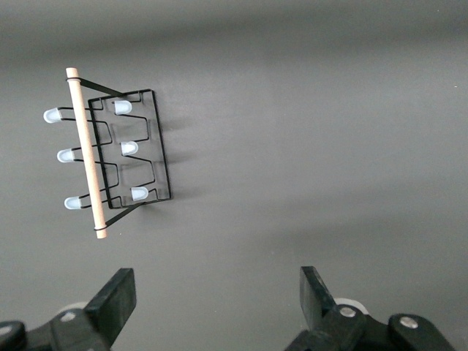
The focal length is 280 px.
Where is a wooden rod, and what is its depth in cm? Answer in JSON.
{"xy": [72, 72], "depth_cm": 38.3}
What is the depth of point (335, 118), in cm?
56.8
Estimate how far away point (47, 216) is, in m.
0.59
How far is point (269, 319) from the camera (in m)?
0.62
